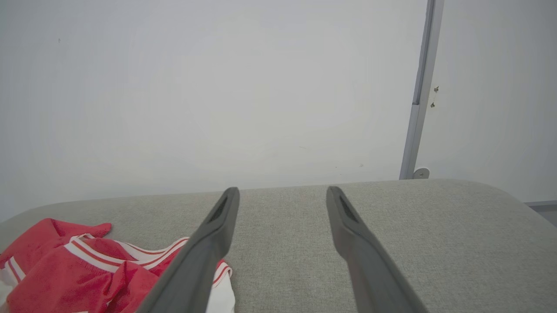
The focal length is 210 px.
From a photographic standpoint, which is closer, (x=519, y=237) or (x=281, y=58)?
(x=519, y=237)

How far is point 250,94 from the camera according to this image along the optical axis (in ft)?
1.631

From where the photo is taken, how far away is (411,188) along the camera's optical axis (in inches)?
15.26

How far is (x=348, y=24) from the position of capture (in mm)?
432

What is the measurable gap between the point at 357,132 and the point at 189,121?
41.3 centimetres

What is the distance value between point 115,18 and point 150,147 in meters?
0.293

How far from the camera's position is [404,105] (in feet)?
1.631

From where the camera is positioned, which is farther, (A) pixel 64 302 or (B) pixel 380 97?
(B) pixel 380 97

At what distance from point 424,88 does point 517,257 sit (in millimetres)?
415

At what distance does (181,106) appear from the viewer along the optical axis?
0.514m

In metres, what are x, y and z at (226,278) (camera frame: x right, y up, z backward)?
(-0.061, -0.143, -0.250)

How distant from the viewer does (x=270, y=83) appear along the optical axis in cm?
48.6

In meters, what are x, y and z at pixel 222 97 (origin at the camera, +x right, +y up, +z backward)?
(-0.129, 0.135, -0.501)

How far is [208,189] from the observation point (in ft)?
1.993

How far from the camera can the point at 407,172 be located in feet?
2.043

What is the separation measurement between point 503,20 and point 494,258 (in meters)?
0.544

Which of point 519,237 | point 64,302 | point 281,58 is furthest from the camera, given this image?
point 281,58
